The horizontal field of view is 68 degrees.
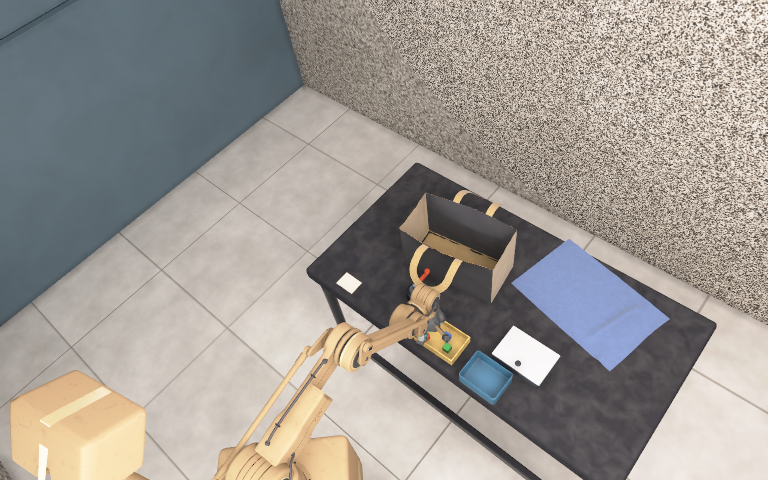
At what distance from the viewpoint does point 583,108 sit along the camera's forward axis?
8.092 feet

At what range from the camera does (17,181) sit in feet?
9.22

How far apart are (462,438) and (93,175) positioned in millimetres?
2383

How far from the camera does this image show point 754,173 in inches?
83.80

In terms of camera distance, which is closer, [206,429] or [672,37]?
[672,37]

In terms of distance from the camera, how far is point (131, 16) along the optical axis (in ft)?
9.33

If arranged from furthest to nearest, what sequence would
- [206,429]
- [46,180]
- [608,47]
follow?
[46,180]
[206,429]
[608,47]

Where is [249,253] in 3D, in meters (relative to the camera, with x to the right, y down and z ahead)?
(-0.765, 0.077, 3.217)

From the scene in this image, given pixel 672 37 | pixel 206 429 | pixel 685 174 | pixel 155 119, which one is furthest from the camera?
pixel 155 119

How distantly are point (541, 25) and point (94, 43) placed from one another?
6.932ft

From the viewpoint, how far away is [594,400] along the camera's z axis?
5.856ft

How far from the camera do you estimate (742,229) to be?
2.34 meters

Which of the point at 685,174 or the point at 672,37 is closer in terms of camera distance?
the point at 672,37

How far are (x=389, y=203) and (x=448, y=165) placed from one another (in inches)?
46.13

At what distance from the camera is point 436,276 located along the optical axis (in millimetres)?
2098

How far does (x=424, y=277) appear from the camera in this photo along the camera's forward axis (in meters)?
2.03

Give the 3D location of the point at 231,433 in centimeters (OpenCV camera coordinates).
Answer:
(-70.8, 89.8, 262.5)

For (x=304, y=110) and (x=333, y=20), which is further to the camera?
(x=304, y=110)

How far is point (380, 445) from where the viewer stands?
2.51 m

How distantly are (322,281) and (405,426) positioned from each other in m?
0.85

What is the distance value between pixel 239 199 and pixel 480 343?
2.04 m

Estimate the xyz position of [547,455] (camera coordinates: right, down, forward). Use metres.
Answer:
(0.695, 0.916, 2.404)

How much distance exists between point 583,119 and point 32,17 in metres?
2.48
